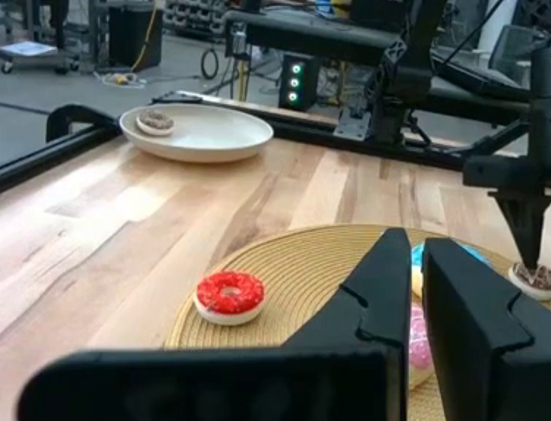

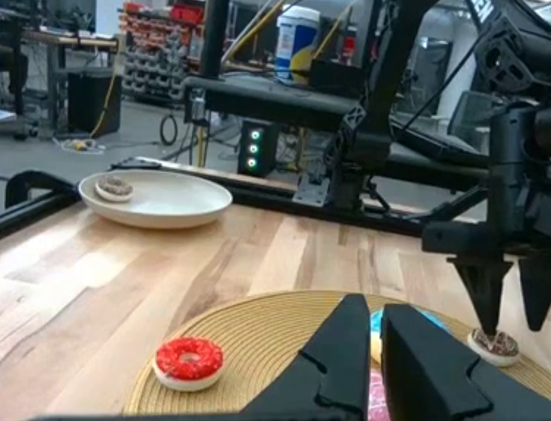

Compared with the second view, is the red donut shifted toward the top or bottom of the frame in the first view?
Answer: Top
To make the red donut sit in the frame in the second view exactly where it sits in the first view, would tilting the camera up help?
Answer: No
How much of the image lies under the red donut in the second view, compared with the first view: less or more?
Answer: Less
